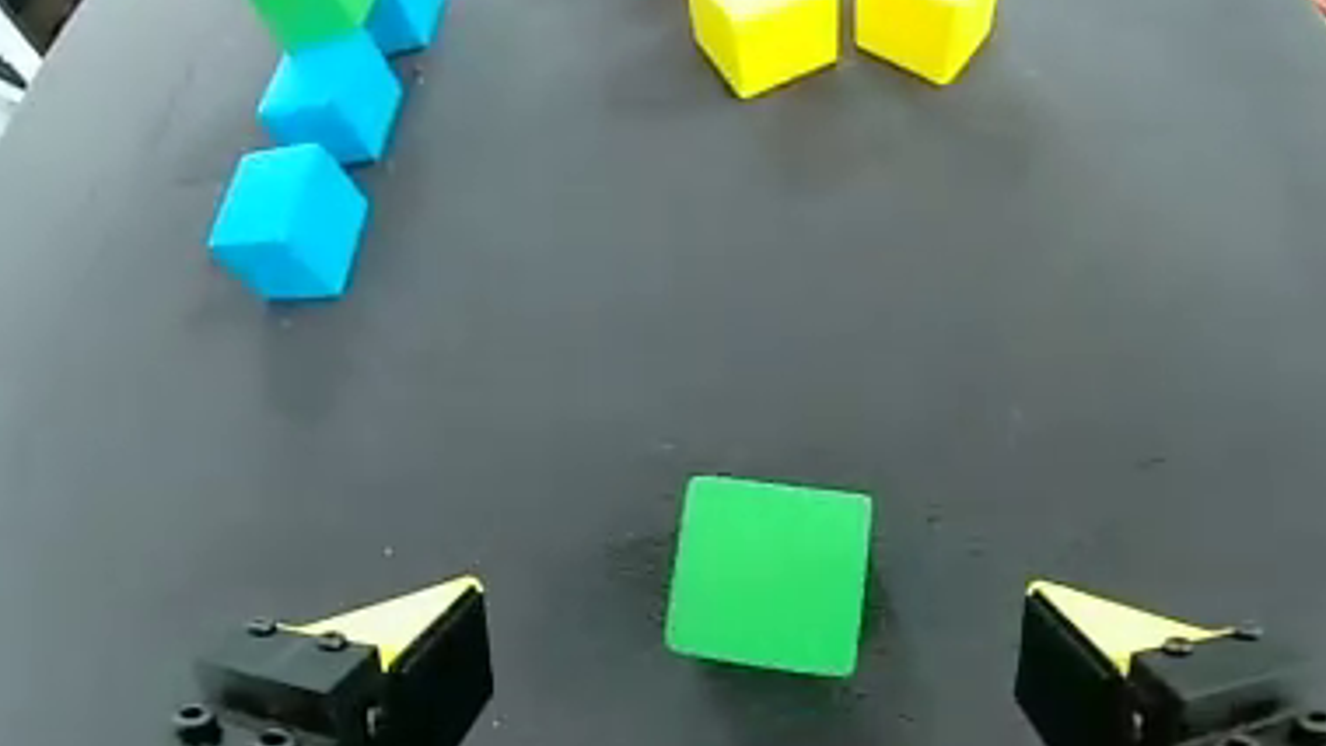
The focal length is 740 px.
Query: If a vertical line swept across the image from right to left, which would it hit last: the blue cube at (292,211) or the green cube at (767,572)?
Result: the blue cube
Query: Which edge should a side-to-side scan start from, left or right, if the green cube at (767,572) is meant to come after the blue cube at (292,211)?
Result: left
